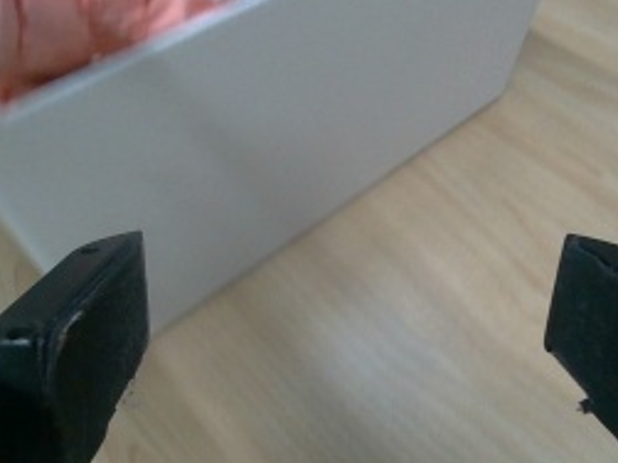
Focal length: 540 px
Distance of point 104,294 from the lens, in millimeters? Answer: 76 millimeters
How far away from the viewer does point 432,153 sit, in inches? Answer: 12.5 inches
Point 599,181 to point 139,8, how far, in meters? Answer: 0.261 meters
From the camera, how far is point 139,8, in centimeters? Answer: 19.4 centimeters
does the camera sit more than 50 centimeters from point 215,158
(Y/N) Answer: N
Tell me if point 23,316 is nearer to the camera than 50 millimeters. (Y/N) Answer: N
